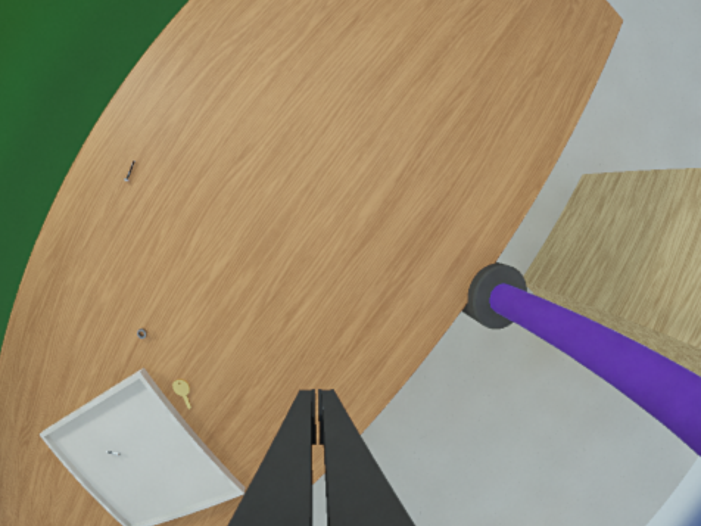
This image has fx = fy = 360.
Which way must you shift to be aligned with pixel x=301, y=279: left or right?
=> Left.
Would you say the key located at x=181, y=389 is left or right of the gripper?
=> Left.
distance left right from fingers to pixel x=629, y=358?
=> Right 23.1 cm.
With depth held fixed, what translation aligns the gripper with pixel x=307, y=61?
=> Left 0.9 cm, up 26.9 cm.
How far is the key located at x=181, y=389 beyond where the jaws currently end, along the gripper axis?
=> ~26.5 cm.
